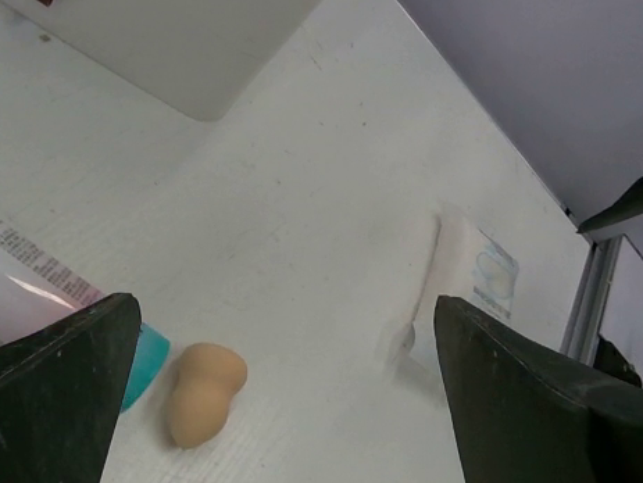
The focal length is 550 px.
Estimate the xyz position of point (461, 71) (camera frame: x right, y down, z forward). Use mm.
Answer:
(177, -215, 697)

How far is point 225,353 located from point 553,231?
471mm

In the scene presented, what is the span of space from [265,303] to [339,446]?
4.18 inches

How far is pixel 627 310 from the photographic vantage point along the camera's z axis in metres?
0.66

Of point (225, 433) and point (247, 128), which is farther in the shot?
point (247, 128)

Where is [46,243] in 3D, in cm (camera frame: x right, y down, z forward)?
(-15.1, 0.1, 29.3)

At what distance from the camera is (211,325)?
0.34 m

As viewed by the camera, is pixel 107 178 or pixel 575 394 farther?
pixel 107 178

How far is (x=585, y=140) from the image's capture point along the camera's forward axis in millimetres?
676

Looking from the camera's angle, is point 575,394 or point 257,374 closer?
point 575,394

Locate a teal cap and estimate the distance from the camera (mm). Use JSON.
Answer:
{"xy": [147, 364], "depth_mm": 259}

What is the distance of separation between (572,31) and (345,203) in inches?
14.61

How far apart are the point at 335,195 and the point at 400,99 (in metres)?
0.16

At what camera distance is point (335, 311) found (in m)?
0.40

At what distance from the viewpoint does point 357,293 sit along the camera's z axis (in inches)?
16.41

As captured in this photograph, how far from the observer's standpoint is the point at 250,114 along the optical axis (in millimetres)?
419

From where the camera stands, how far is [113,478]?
0.888ft

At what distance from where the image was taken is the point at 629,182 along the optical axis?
68.1cm
